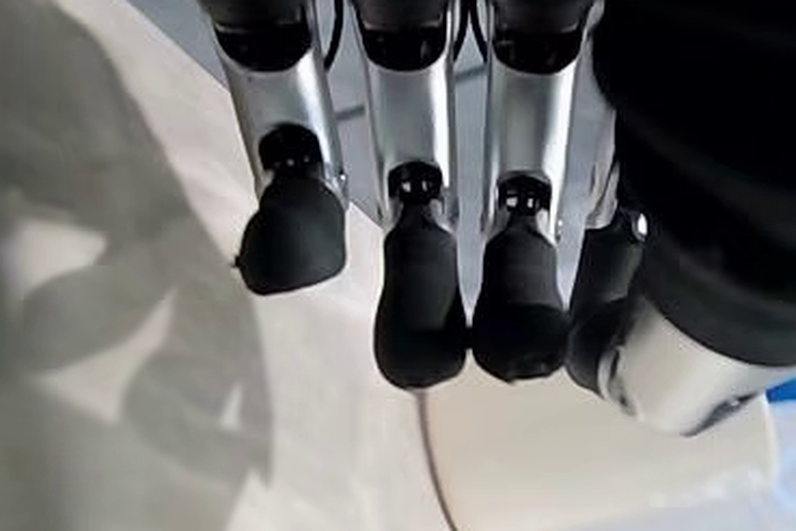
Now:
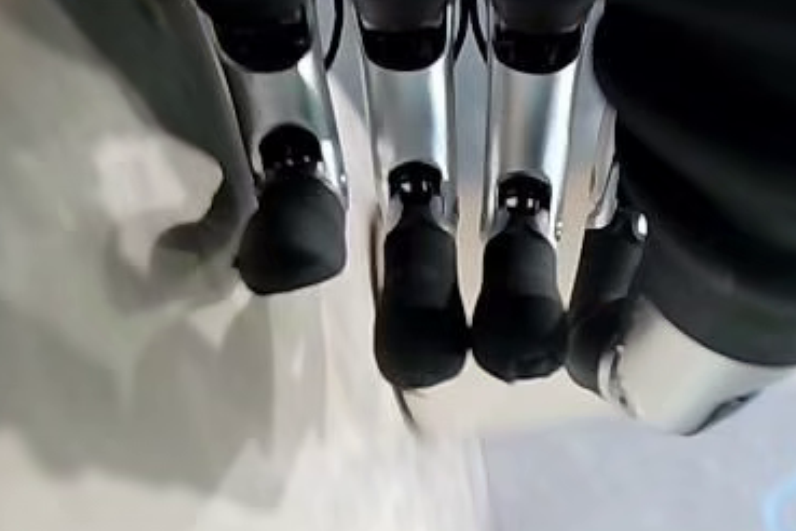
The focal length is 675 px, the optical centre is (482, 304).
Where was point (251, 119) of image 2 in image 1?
on the gripper
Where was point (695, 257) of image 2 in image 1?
on the gripper
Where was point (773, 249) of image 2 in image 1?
on the gripper
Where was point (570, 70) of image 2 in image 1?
on the gripper
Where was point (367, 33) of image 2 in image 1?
on the gripper
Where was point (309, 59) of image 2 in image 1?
on the gripper
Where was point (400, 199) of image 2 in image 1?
on the gripper
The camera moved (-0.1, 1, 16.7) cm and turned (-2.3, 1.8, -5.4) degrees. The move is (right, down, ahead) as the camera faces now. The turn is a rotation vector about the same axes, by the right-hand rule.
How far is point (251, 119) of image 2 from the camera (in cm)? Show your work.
In image 1: it moves with the camera, so can't triangulate
Estimated depth ~ 11.9 cm
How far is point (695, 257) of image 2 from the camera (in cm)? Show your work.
In image 1: it moves with the camera, so can't triangulate
Estimated depth ~ 7.0 cm
